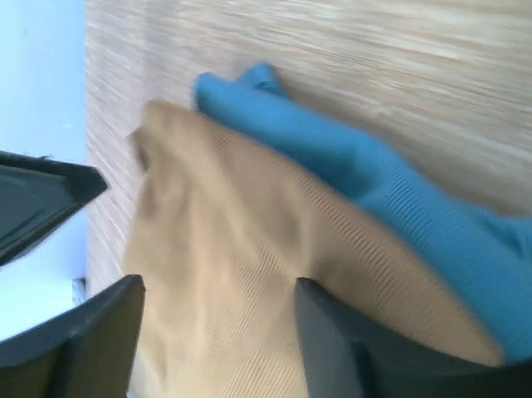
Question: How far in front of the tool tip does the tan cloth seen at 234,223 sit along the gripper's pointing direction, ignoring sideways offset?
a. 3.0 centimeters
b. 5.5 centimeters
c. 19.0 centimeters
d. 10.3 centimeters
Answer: a. 3.0 centimeters

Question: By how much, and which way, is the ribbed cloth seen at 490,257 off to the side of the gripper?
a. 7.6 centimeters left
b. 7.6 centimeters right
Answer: b. 7.6 centimeters right

